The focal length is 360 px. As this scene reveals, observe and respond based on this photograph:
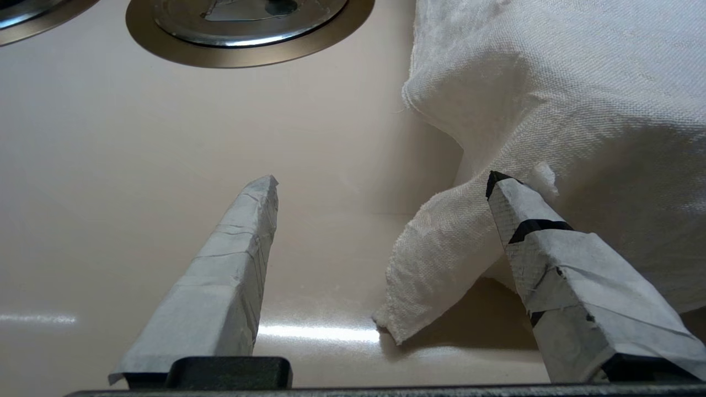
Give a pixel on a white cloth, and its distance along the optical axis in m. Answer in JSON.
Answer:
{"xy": [551, 82], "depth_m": 0.128}

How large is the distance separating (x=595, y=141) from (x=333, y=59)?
0.305 m

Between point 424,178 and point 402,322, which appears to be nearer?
point 402,322

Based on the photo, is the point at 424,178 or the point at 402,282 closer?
the point at 402,282

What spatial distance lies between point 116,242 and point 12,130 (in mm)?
184

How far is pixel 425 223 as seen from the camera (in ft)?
0.560

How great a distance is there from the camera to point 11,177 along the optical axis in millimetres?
287

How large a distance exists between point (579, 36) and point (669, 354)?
125 millimetres

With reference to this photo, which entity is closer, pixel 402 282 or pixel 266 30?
pixel 402 282

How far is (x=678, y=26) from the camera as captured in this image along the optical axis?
143mm

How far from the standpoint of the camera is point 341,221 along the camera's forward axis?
10.16 inches

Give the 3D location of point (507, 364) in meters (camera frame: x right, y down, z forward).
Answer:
(0.087, 0.094, 0.201)

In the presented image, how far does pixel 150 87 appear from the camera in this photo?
352 millimetres

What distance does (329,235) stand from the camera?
25.2 centimetres

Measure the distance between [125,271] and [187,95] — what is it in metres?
0.184

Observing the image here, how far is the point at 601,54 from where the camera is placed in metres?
0.132

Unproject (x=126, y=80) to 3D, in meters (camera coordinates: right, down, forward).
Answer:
(-0.234, -0.122, 0.360)

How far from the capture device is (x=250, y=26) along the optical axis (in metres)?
0.392
